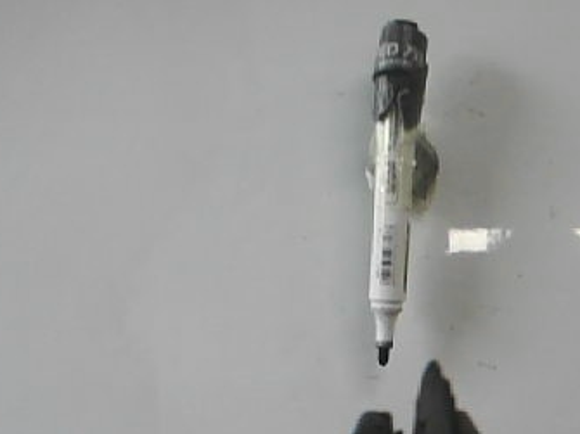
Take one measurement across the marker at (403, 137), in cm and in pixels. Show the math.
Physical size: about 10.8 cm
Opposite edges: (403, 19), (403, 301)
Apparent size = 301 - 19 = 282 px
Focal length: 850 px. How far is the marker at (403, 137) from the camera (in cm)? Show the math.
Depth = focal length * physical size / apparent size = 850 * 10.8 / 282 = 32.6 cm
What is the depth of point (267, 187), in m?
0.35
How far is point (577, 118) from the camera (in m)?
0.36
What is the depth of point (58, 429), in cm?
34.7
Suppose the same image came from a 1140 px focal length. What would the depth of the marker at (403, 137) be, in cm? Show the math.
Depth = focal length * physical size / apparent size = 1140 * 10.8 / 282 = 43.7 cm
